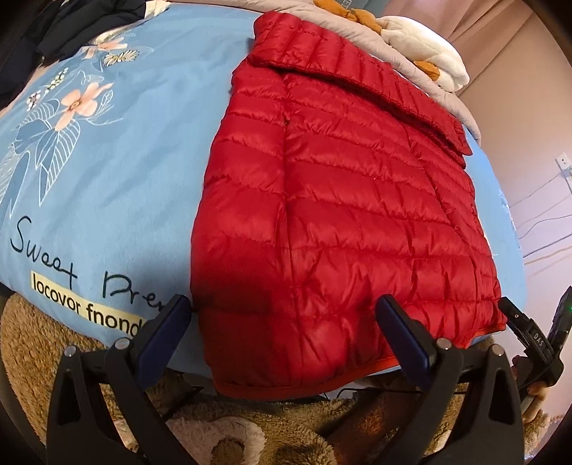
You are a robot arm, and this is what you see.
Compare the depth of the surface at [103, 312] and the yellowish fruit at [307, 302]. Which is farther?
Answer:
I can't spot any yellowish fruit.
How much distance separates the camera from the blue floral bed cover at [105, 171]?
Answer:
4.4 in
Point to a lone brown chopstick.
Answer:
I can't answer that: there isn't a lone brown chopstick in the photo.
